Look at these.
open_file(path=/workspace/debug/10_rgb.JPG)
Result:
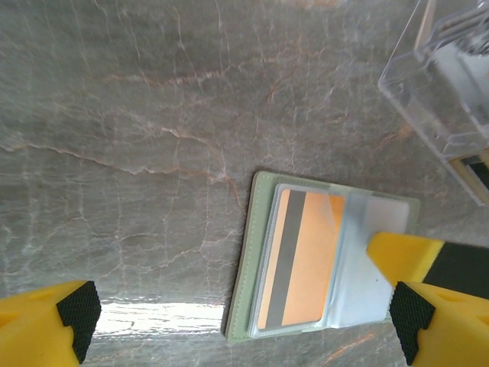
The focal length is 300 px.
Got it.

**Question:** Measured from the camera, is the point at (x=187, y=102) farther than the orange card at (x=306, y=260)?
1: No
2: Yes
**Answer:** 1

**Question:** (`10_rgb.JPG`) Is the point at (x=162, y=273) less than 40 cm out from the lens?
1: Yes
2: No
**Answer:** 1

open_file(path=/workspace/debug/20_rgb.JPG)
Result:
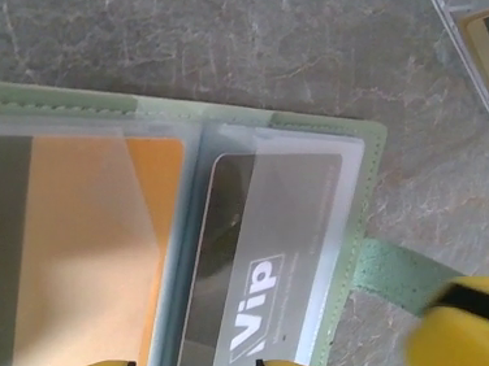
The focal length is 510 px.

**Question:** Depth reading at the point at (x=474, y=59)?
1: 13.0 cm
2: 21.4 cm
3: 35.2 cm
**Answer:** 2

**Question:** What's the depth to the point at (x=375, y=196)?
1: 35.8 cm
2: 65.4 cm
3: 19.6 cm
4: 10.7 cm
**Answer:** 3

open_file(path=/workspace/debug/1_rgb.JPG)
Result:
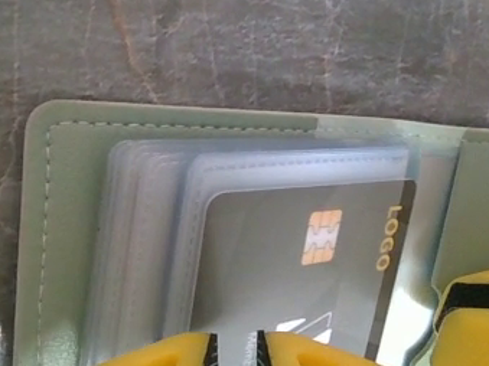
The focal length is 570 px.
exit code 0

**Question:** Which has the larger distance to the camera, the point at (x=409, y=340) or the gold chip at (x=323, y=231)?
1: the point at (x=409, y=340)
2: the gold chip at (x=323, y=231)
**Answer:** 1

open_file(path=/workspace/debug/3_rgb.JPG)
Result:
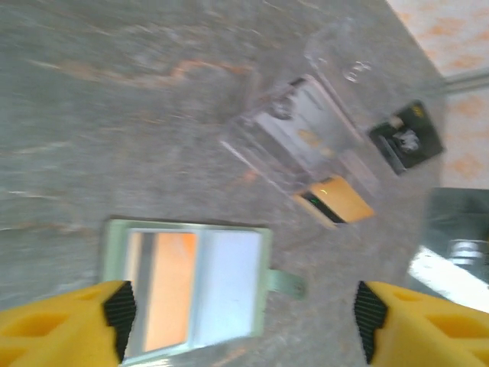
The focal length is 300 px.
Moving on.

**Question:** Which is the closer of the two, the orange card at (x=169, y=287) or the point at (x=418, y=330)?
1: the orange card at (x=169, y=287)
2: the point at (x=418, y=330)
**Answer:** 2

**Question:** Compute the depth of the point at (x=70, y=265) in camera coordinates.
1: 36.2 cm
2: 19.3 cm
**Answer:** 2

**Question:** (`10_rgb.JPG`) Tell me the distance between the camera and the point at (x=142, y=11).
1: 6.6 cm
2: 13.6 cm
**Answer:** 2

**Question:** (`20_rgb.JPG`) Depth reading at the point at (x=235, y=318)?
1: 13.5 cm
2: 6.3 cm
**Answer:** 1

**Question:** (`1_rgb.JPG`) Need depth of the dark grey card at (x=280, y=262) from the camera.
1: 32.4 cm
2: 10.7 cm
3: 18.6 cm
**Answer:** 2

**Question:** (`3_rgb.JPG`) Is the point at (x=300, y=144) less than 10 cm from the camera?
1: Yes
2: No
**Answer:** 2

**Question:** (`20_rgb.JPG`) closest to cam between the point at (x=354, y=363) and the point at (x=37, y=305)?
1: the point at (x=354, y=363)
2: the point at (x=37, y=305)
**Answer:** 2

